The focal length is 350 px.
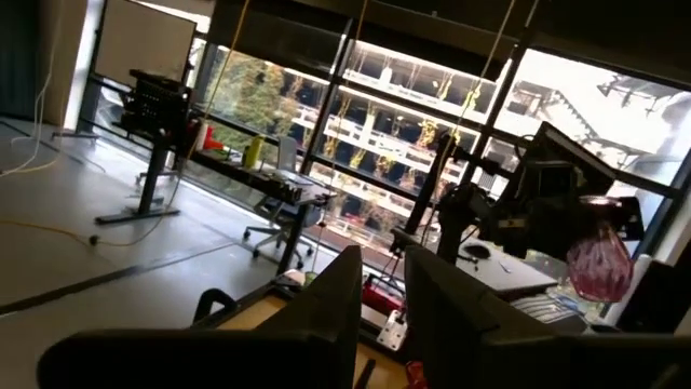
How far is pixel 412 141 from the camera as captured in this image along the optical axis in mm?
3482

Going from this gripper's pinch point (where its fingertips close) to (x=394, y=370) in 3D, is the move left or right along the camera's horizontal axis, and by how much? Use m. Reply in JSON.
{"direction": "right", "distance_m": 0.089}

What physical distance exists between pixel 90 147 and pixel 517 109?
15.244 ft

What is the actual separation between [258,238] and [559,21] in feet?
10.720

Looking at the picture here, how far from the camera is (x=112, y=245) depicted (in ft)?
7.839

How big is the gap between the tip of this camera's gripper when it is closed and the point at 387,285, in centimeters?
233.8

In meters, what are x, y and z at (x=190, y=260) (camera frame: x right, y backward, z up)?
(-1.166, -2.571, -0.463)

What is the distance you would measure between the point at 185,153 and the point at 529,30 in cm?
297.1

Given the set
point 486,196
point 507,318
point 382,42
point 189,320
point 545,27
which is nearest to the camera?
point 507,318

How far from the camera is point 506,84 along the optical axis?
10.509 ft

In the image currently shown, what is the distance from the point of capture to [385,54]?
11.306 ft

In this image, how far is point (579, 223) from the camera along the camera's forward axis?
0.401 m

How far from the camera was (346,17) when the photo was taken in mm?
3465

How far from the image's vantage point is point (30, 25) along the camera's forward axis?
3554 mm

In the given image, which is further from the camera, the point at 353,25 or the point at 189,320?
the point at 353,25

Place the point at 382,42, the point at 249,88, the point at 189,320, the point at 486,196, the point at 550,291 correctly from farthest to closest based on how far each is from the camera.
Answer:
1. the point at 249,88
2. the point at 382,42
3. the point at 189,320
4. the point at 550,291
5. the point at 486,196

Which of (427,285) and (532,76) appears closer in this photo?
(427,285)

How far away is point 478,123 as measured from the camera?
331.2cm

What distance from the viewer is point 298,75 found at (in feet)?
12.068

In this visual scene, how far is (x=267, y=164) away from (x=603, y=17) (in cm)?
298.6

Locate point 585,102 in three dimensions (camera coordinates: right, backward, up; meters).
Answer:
(2.123, -3.096, 0.860)

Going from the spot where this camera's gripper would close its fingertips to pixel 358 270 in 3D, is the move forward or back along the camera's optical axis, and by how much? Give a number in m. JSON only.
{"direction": "back", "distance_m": 0.023}

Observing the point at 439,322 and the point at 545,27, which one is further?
the point at 545,27

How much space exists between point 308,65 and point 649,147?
3252 mm

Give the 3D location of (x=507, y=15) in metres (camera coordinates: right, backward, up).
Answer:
(1.389, -3.015, 1.589)

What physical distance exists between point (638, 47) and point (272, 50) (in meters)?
3.308

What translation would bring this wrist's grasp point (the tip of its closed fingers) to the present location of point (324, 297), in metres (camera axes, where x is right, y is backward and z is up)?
(-0.015, 0.040, -0.001)
